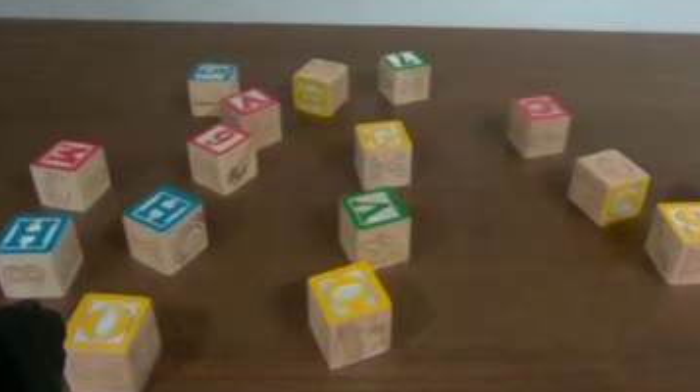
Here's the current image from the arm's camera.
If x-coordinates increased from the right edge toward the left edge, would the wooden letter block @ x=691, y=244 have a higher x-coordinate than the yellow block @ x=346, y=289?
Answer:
No
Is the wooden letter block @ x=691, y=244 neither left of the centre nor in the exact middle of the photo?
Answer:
Yes
